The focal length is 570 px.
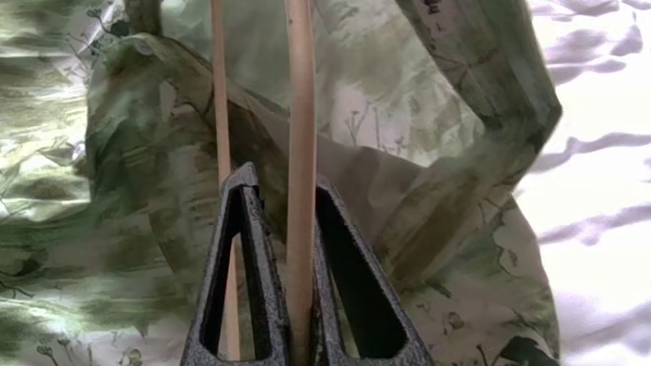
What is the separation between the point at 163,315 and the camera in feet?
1.046

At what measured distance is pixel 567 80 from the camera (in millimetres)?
454

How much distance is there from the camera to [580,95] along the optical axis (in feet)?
1.461

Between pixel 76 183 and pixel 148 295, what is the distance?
9.3 cm

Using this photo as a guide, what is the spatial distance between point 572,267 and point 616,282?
0.024 metres

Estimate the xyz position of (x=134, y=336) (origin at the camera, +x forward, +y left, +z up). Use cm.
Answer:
(30.7, 10.9, -8.7)

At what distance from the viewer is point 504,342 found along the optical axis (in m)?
0.309

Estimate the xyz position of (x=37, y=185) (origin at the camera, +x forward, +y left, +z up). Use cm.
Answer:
(34.3, 18.7, -0.1)

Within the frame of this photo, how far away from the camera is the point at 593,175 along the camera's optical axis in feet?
1.317

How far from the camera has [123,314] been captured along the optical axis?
1.037 feet

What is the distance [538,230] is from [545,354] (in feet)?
0.305

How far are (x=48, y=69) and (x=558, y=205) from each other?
37.7 cm

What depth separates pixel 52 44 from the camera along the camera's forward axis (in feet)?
1.391

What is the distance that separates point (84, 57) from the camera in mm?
421

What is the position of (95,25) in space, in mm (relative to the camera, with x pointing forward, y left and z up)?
(427, 181, 125)

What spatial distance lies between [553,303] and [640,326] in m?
0.065

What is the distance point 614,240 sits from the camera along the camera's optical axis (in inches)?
14.66

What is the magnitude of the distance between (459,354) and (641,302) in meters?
0.117
